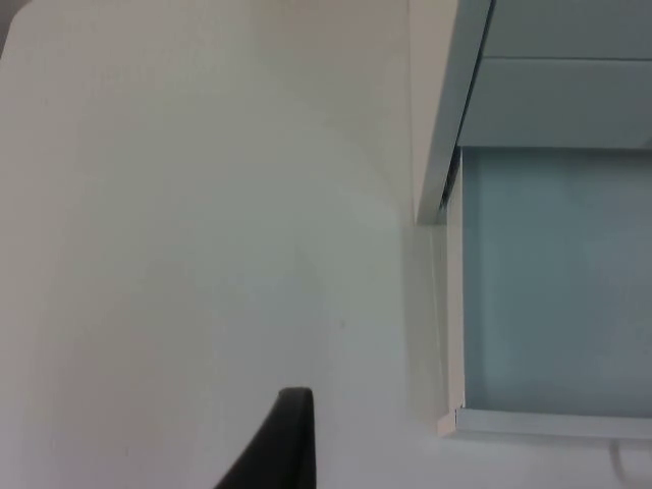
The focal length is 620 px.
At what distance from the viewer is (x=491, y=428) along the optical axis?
362 mm

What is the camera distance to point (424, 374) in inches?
17.01

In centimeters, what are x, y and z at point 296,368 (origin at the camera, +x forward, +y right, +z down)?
(43.7, -2.3, 7.9)

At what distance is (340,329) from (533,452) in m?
0.150

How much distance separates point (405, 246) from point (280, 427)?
38.9 centimetres

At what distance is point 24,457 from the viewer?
1.357 feet

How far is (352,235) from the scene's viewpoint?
487mm

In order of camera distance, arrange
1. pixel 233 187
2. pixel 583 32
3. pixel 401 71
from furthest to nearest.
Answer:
pixel 401 71 > pixel 233 187 > pixel 583 32

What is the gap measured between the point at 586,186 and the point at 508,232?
2.55 inches

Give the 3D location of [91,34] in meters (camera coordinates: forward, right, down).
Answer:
(0.603, -0.228, -0.212)

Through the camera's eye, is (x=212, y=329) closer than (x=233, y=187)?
Yes

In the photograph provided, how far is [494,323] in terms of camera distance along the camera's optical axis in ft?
1.469

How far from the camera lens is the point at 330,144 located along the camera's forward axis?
0.531 meters

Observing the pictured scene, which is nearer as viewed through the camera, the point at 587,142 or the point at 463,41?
the point at 463,41

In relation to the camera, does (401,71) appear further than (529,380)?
Yes

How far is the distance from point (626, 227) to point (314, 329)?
247mm

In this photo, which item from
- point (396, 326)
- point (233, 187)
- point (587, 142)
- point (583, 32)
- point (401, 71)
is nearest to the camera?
point (583, 32)

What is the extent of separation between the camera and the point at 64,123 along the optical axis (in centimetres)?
55.0

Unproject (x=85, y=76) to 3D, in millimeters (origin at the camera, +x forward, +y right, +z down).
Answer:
(576, -224, -164)

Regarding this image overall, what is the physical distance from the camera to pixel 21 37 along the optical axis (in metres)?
0.604

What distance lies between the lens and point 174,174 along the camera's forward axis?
0.521 meters

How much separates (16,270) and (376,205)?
0.282 meters

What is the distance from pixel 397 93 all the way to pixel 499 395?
0.914ft
